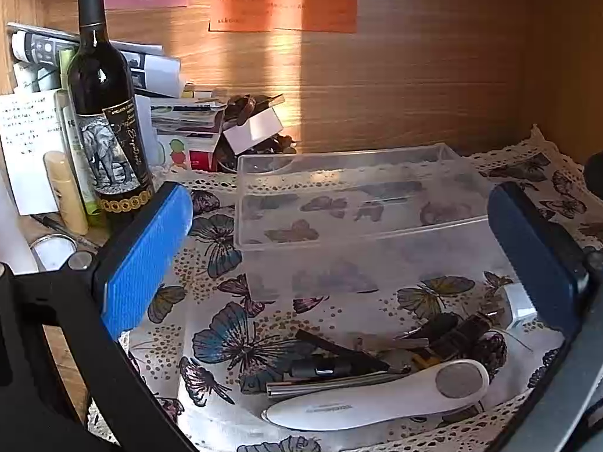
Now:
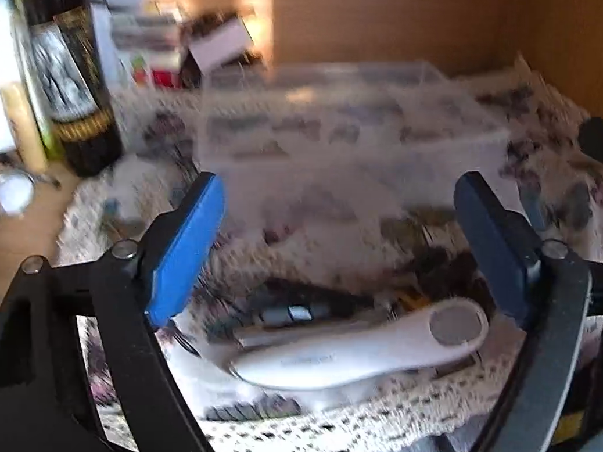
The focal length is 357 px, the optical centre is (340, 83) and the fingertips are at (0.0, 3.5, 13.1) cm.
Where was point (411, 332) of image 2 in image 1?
[421, 387]
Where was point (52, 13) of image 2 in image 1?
[100, 103]
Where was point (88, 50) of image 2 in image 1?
[132, 134]
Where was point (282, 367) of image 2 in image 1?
[307, 413]
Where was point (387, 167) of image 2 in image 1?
[407, 241]
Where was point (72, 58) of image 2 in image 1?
[118, 142]
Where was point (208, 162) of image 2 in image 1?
[243, 238]
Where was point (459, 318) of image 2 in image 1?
[463, 375]
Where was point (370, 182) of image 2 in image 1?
[391, 256]
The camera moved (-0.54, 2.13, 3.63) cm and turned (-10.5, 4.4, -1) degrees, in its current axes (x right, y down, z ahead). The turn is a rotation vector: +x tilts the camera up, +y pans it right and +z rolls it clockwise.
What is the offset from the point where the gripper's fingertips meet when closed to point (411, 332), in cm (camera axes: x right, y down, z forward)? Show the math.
In image 1: (421, 387)
Lens distortion: too large to triangulate
Depth ≈ 15.9 cm
Right of the camera ≈ 3.9 cm
Down from the camera ≈ 13.7 cm
From the fingertips = (right, down, depth) - fingertips = (3.9, 13.7, 15.9) - (0.0, 3.5, 13.1) = (3.9, 10.2, 2.8) cm
Is that point where the fingertips would close? no
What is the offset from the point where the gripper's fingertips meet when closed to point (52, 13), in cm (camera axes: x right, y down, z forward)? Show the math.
In image 1: (100, 103)
Lens distortion: too large to triangulate
Depth ≈ 21.4 cm
Right of the camera ≈ -23.3 cm
Down from the camera ≈ -5.7 cm
From the fingertips = (right, down, depth) - fingertips = (-23.3, -5.7, 21.4) - (0.0, 3.5, 13.1) = (-23.3, -9.2, 8.3) cm
Is that point where the fingertips would close? no
